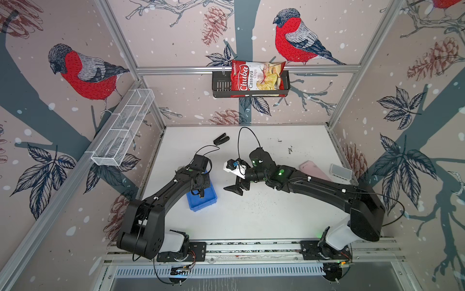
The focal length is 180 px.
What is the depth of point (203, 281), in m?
0.69
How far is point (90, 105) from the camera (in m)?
0.69
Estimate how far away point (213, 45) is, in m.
0.88
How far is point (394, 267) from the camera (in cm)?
71.6
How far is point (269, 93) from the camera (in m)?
0.90
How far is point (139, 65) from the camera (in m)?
0.93
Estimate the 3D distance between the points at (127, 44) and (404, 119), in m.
1.26
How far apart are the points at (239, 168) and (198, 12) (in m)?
0.71
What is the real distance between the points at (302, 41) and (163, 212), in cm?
94.2
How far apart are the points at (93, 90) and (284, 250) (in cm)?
103.1
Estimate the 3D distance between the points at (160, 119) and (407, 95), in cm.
130.5
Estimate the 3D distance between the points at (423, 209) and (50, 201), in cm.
125.2
